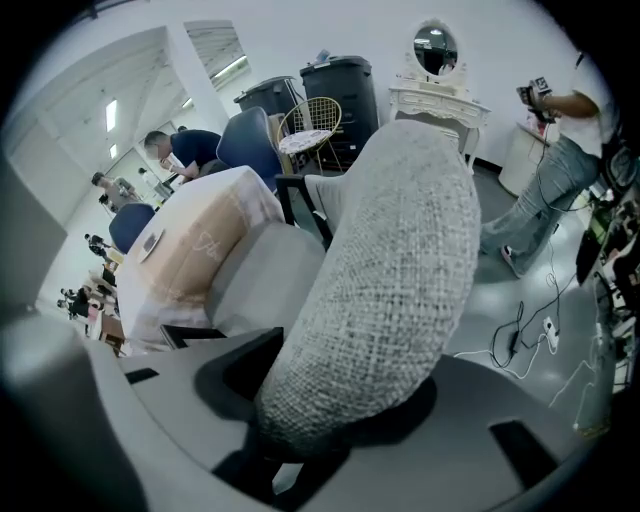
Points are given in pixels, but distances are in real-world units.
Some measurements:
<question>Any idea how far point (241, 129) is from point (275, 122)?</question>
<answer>771 mm</answer>
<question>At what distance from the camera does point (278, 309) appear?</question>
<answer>388 mm</answer>
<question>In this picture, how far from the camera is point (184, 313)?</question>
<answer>328 mm</answer>
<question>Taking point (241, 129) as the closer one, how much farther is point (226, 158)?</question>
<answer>128 mm</answer>
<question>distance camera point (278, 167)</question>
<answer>732 mm</answer>
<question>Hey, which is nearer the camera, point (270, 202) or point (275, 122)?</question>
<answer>point (270, 202)</answer>
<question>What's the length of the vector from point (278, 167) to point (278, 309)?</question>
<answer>729 mm</answer>
